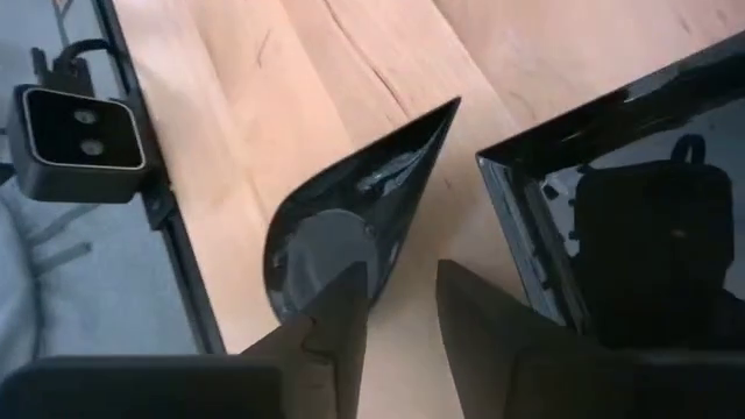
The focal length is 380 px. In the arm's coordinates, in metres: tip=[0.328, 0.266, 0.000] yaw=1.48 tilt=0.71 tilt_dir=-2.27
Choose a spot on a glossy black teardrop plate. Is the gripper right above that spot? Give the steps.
Glossy black teardrop plate: at (342, 219)
Spot straight below the gripper: (419, 272)
Offset right in the picture ~ -0.016 m
Offset up in the picture ~ 0.017 m
Picture right, in the arm's axes = (cos(yaw), sin(yaw)) = (cos(1.48), sin(1.48)) = (0.091, 0.996)
Picture up, in the arm's axes = (-sin(yaw), cos(yaw)) = (-0.996, 0.091)
Move = offset right * picture right + offset up * picture up = -0.016 * (0.091, 0.996) + 0.017 * (-0.996, 0.091) = (-0.018, -0.014) m
New position = tip + move = (0.328, 0.266) + (-0.018, -0.014) = (0.310, 0.252) m
Length of the move = sqrt((-0.018)**2 + (-0.014)**2) = 0.023 m
Lined up (within 0.02 m)? 0.023 >= 0.02, so no
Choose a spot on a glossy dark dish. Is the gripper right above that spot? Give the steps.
Glossy dark dish: at (617, 182)
Spot straight below the gripper: (419, 272)
Offset right in the picture ~ 0.052 m
Offset up in the picture ~ 0.025 m
Picture right, in the arm's axes = (cos(yaw), sin(yaw)) = (cos(1.48), sin(1.48)) = (0.091, 0.996)
Picture up, in the arm's axes = (-sin(yaw), cos(yaw)) = (-0.996, 0.091)
Move = offset right * picture right + offset up * picture up = 0.052 * (0.091, 0.996) + 0.025 * (-0.996, 0.091) = (-0.020, 0.054) m
New position = tip + move = (0.328, 0.266) + (-0.020, 0.054) = (0.308, 0.320) m
Length of the move = sqrt((-0.020)**2 + 0.054**2) = 0.058 m
Lined up (within 0.02 m)? 0.058 >= 0.02, so no
